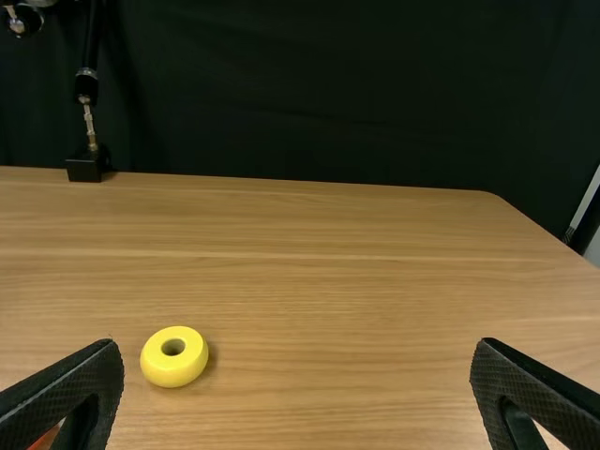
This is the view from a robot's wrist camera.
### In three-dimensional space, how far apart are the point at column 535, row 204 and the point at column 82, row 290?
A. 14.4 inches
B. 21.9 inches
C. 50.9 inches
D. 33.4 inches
D.

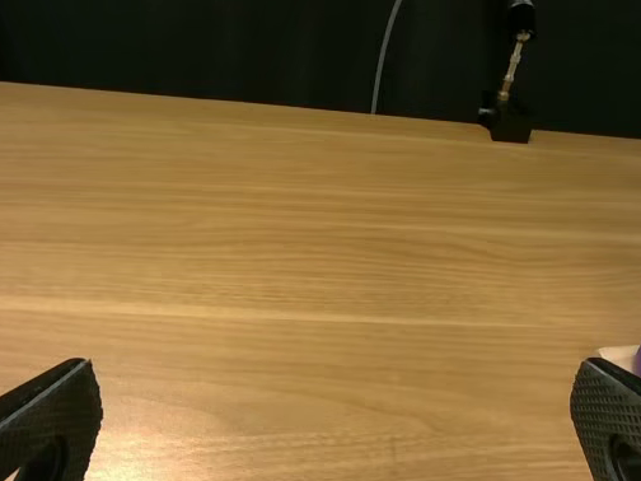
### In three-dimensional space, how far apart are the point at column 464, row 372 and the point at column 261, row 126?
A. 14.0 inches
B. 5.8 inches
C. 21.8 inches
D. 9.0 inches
A.

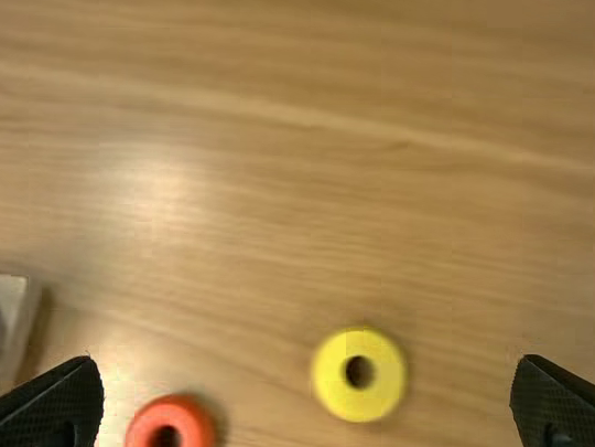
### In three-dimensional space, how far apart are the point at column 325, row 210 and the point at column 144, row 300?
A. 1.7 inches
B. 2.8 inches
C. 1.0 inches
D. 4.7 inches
D.

